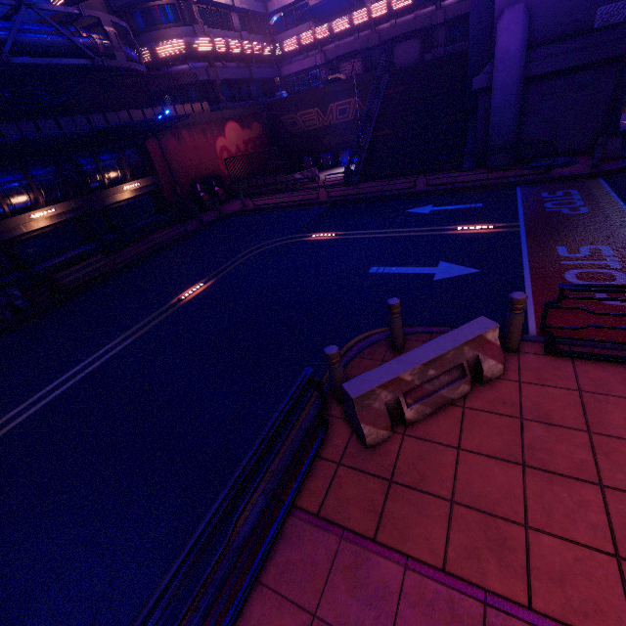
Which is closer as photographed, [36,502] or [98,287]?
[36,502]

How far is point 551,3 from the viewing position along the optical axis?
1280 cm

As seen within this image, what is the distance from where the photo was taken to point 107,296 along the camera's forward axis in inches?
488

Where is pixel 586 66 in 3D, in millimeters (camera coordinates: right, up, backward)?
(11375, 10276, -13023)

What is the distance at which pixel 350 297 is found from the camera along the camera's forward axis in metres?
8.27

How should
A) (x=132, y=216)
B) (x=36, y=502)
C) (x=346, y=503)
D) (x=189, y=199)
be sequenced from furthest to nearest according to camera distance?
(x=189, y=199) > (x=132, y=216) > (x=36, y=502) > (x=346, y=503)

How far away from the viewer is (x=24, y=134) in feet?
47.5

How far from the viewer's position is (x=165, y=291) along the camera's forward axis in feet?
37.7

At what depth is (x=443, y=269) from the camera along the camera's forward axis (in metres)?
8.49

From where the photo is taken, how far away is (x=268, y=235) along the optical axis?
14.8m

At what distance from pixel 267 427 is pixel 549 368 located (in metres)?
4.38

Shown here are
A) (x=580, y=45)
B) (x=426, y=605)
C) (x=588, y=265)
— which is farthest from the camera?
(x=580, y=45)

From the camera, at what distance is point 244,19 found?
2688 centimetres

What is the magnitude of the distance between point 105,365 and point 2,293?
319 inches

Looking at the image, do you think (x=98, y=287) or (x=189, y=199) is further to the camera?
(x=189, y=199)

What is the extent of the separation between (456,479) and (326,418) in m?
1.94

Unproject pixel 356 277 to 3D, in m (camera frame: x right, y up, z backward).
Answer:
(1.28, 1.05, -9.20)

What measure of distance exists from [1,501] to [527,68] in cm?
2165

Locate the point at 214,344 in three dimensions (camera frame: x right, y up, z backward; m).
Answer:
(-2.44, -0.79, -7.76)

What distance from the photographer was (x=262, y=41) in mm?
28094

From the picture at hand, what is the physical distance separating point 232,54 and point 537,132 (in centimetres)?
2340

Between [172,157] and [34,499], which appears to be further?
[172,157]

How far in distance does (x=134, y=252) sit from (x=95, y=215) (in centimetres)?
372
